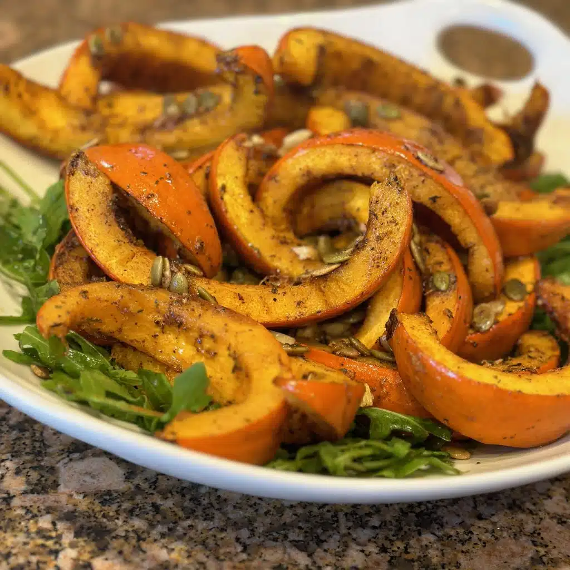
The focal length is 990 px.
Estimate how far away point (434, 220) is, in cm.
44.8
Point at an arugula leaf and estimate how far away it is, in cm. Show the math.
Location: (402, 424)
Edge pixels: (358, 412), (450, 433)
Size in pixels = sqrt((450 - 358)^2 + (433 - 412)^2) = 94 px
True size: about 3.8 cm
Distance = focal length * true size / size in pixels = 990 * 3.8 / 94 = 40.0 cm
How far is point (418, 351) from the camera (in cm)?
38.1
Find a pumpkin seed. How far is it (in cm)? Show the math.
Location: (418, 256)
Edge pixels: (412, 240), (424, 273)
Size in pixels = sqrt((424 - 412)^2 + (273 - 240)^2) = 35 px
True size: about 1.6 cm
Distance = focal length * true size / size in pixels = 990 * 1.6 / 35 = 45.3 cm
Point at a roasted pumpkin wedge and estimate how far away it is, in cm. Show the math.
Location: (186, 348)
Edge pixels: (76, 288), (283, 421)
Size in pixels = sqrt((283 - 76)^2 + (421 - 288)^2) = 246 px
True size: about 9.4 cm
Distance = focal length * true size / size in pixels = 990 * 9.4 / 246 = 37.8 cm
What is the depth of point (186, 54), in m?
0.546
